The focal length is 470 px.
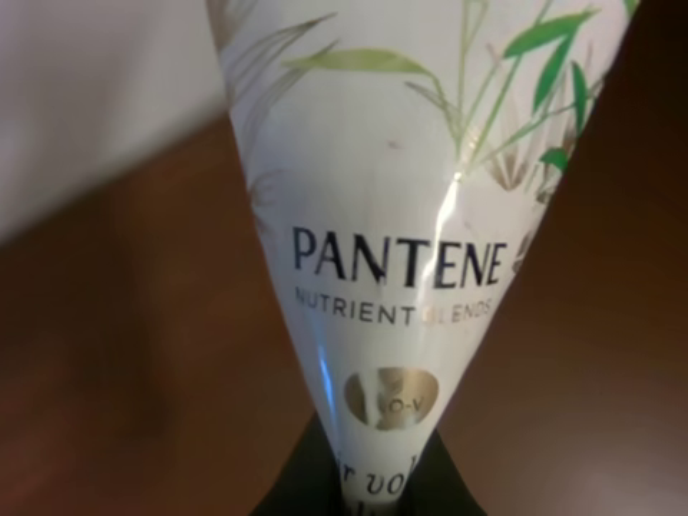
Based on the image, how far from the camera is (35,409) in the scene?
29.3 centimetres

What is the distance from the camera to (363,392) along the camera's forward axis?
0.061m

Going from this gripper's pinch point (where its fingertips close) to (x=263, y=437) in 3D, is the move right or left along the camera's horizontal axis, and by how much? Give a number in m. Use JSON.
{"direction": "left", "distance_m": 0.054}

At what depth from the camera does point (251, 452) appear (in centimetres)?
28.2

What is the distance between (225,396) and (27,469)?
0.120m

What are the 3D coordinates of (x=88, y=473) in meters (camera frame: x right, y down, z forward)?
(-0.151, 0.127, 0.281)

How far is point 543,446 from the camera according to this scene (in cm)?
27.8

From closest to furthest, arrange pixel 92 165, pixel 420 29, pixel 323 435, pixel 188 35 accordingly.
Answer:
pixel 420 29, pixel 323 435, pixel 188 35, pixel 92 165

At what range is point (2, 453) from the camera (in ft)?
0.938

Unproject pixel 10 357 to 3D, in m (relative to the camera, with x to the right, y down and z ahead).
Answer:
(-0.209, 0.063, 0.302)

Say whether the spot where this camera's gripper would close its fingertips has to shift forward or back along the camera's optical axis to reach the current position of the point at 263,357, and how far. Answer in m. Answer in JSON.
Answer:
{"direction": "forward", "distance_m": 0.204}

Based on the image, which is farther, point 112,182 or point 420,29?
point 112,182

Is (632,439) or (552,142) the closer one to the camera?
(552,142)

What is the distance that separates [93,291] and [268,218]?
294mm

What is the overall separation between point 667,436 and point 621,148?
0.204 metres

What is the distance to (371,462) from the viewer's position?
6.4cm

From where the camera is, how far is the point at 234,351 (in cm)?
30.0

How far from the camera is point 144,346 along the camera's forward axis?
30.2cm

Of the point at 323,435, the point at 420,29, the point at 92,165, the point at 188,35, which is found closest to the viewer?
the point at 420,29

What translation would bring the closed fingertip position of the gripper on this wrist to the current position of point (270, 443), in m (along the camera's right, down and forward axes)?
(-0.049, 0.078, 0.188)

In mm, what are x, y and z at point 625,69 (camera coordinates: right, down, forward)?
(227, -152, 359)

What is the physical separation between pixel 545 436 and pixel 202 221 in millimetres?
263

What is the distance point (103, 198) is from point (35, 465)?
17.2cm

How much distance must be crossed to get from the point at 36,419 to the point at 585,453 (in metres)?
0.336

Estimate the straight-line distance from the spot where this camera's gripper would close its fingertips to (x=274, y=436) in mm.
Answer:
209

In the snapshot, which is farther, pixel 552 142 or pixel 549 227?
pixel 549 227

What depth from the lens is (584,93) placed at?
0.059m
